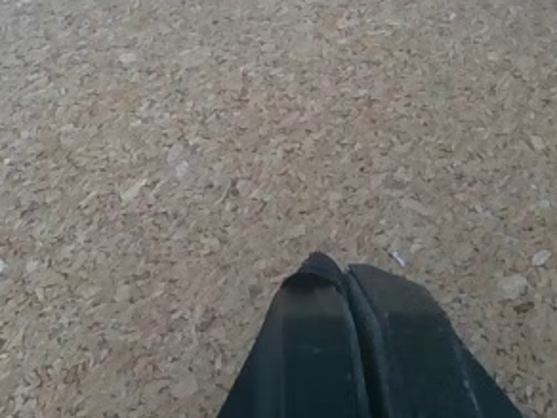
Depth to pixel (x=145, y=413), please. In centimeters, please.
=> 9.8 cm
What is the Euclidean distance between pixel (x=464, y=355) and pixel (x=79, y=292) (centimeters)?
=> 5.9 cm
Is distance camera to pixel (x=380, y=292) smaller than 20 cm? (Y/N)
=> Y
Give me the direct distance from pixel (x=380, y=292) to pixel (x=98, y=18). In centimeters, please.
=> 10.0 cm
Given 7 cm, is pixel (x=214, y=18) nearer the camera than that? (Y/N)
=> N
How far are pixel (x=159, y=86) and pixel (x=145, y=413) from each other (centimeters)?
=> 6.7 cm
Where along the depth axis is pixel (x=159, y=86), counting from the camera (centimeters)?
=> 14.2 cm
